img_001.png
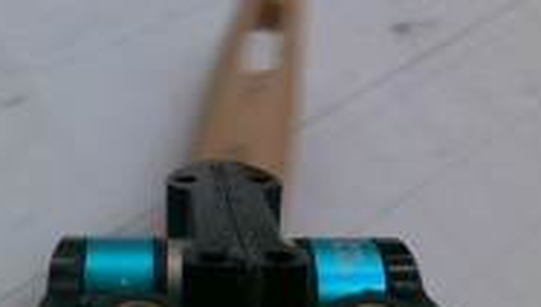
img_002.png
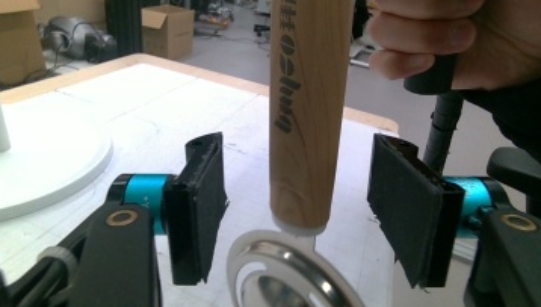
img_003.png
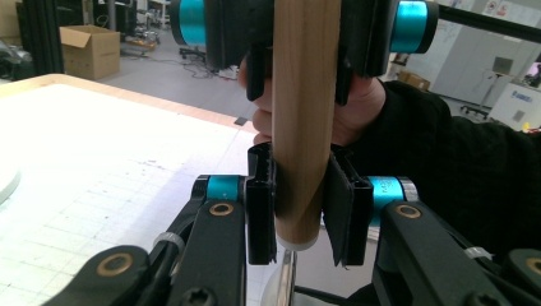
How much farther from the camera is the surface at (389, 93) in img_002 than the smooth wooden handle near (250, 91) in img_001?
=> 271.8 cm.
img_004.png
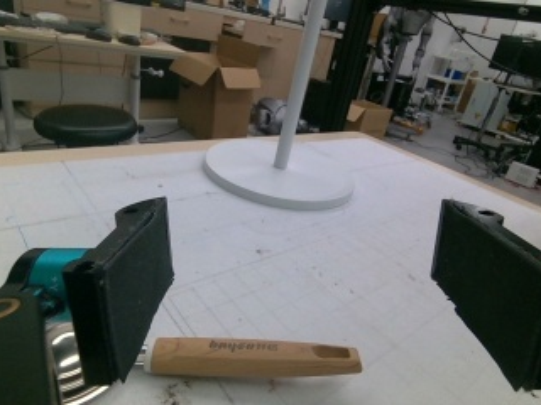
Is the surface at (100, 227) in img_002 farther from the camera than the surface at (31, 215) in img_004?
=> No.
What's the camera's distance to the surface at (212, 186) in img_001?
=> 9.7 cm.
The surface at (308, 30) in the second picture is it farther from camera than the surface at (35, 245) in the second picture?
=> No.
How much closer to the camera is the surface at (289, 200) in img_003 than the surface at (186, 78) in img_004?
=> 229.8 cm.
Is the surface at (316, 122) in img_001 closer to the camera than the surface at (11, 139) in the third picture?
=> Yes.
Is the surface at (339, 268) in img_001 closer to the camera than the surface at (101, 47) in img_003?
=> Yes.
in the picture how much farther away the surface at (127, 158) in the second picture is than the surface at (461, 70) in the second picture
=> 19.8 cm.
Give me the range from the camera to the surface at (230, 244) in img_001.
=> 8.2 cm.
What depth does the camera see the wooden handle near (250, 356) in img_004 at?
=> 20.7 cm.
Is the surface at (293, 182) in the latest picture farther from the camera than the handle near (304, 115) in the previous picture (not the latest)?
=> Yes.
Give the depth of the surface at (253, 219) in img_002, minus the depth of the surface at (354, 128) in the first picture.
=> 13.9 cm.
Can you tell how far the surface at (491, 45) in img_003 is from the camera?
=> 351.3 cm.
